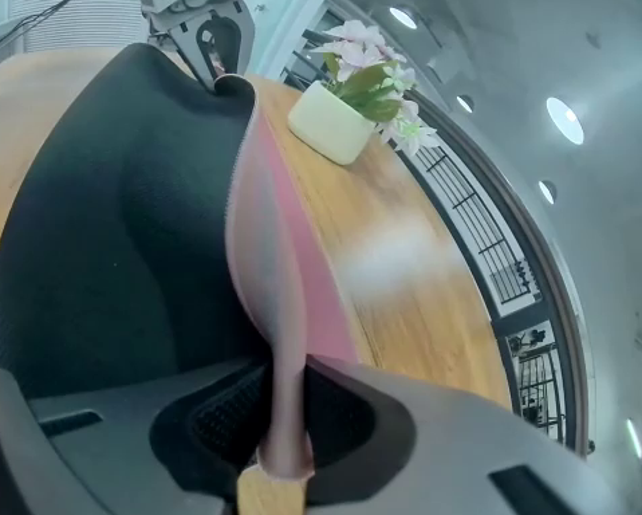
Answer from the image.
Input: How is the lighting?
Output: The scene is brightly lit, with ceiling lights on and a glare on the tabletop.
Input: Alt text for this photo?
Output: Gripper holding fabric over a wooden table
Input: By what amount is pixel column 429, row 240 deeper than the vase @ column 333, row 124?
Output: 13.3 centimeters.
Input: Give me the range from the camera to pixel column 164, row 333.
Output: 8.8 centimeters.
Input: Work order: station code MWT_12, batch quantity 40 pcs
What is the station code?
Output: MWT_12
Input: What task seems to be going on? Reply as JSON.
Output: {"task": "handling or folding a cloth"}
